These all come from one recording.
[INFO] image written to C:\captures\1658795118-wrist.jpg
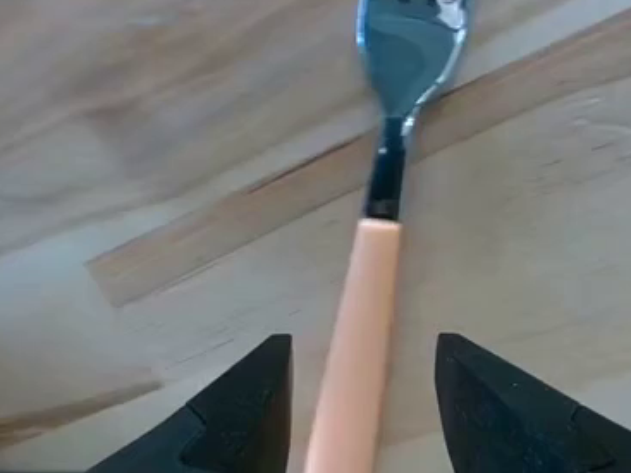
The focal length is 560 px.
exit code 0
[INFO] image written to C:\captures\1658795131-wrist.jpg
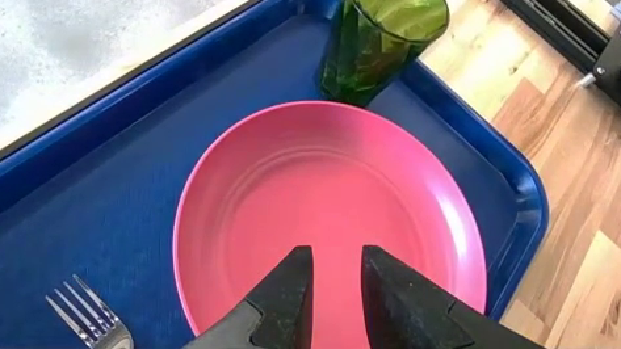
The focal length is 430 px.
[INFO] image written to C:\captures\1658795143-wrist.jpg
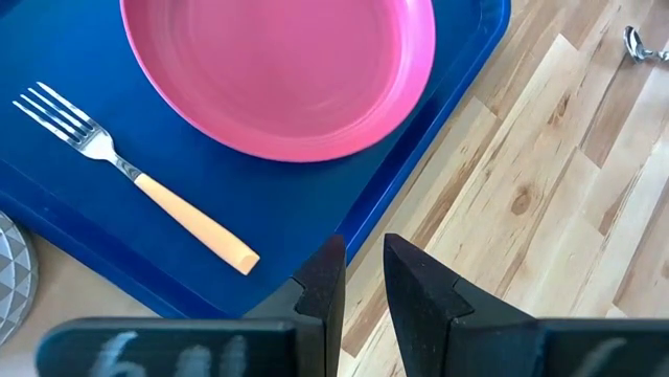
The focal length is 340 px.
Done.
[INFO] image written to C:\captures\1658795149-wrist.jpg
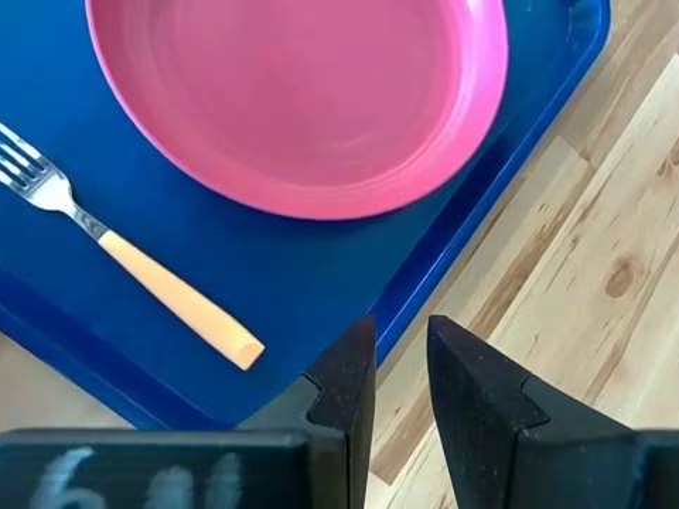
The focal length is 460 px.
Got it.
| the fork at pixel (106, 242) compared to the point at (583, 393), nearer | fork at pixel (106, 242) |
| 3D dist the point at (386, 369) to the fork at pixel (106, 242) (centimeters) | 18 |
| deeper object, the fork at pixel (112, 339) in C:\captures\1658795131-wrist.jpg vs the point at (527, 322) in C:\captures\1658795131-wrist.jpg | point at (527, 322) in C:\captures\1658795131-wrist.jpg |
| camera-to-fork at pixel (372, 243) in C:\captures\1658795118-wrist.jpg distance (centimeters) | 14 |
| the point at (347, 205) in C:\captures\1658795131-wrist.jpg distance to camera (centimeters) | 37 |
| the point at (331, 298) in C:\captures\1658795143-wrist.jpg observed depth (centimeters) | 6 |
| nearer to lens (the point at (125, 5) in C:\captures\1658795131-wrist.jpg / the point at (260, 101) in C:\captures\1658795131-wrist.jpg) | point at (260, 101) in C:\captures\1658795131-wrist.jpg |
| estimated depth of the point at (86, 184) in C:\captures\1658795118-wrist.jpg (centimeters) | 15 |
